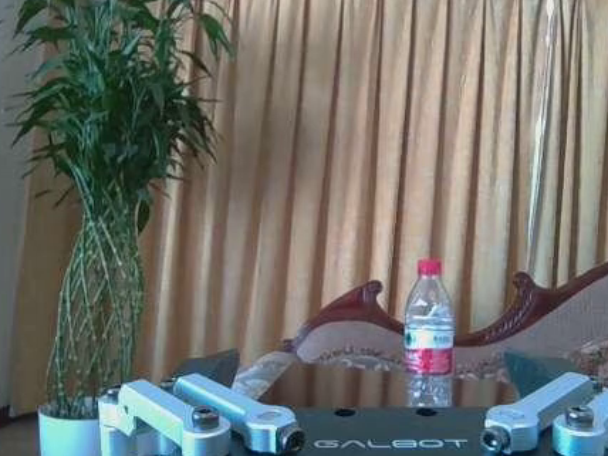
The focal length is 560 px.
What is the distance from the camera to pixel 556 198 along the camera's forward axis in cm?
256.0

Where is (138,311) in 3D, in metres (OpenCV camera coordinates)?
(-0.637, 0.326, 2.215)

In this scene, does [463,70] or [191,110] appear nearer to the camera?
[191,110]

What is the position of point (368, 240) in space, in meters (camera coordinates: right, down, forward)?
(0.318, 0.062, 2.711)

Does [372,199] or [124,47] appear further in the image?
[372,199]

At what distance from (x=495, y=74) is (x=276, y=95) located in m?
1.068

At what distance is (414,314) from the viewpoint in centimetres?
71.0

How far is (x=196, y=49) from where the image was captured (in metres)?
2.843

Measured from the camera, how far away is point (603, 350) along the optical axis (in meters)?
1.777

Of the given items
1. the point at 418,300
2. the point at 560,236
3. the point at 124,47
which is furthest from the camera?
the point at 560,236

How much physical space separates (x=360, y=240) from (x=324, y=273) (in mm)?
241

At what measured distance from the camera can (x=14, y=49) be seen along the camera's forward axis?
8.777 ft

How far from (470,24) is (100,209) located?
1.891 m

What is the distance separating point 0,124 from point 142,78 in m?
1.068

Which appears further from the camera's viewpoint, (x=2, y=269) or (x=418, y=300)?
(x=2, y=269)

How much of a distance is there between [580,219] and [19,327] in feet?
9.218

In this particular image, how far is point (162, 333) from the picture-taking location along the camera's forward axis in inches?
109.51

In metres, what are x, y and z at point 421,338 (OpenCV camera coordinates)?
(0.151, 0.142, 0.708)

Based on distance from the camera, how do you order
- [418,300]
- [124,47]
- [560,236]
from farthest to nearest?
[560,236], [124,47], [418,300]

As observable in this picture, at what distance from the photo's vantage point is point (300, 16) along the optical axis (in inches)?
109.60

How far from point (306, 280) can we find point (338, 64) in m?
1.074

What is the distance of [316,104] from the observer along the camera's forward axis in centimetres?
275.8

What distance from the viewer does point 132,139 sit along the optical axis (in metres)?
2.084
